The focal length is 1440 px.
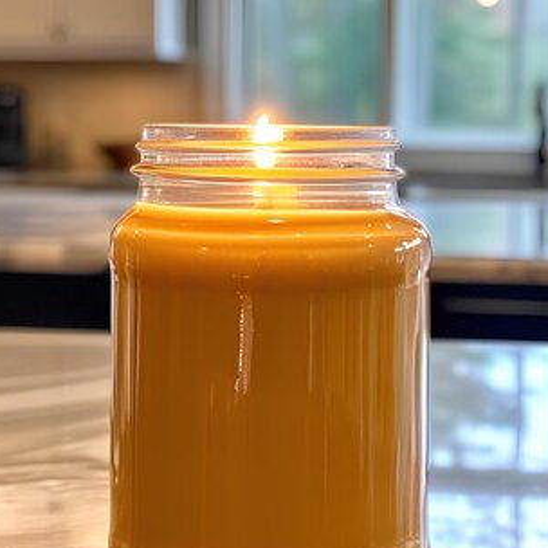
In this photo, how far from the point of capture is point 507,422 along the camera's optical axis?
102 cm

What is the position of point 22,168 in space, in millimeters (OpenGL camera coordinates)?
(-971, 407, -5526)

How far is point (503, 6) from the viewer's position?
211 inches

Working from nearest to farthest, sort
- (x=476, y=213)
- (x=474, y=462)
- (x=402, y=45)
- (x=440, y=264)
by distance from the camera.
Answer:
(x=474, y=462), (x=440, y=264), (x=476, y=213), (x=402, y=45)

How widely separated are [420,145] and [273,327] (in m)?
4.89

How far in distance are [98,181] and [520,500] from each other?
4270 mm

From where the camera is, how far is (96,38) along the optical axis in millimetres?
5210

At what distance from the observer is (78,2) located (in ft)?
17.1

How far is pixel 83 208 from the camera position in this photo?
8.98 ft

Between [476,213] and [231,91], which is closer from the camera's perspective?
[476,213]

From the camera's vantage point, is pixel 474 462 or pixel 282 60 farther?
pixel 282 60

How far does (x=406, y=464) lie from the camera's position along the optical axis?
61 centimetres

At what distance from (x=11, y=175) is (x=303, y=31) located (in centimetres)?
126

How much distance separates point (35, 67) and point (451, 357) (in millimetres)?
4554

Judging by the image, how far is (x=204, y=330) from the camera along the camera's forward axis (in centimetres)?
58

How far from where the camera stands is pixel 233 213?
59 cm

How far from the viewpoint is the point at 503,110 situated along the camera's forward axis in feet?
17.7

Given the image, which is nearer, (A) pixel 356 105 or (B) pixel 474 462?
(B) pixel 474 462

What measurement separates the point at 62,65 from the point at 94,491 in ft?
16.3

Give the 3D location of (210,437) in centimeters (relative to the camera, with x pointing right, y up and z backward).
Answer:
(-3, -6, -58)

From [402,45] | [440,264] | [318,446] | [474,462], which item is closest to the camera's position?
[318,446]

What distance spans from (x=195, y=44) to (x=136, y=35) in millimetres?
362

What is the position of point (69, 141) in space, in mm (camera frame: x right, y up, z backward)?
(-811, 525, -5667)
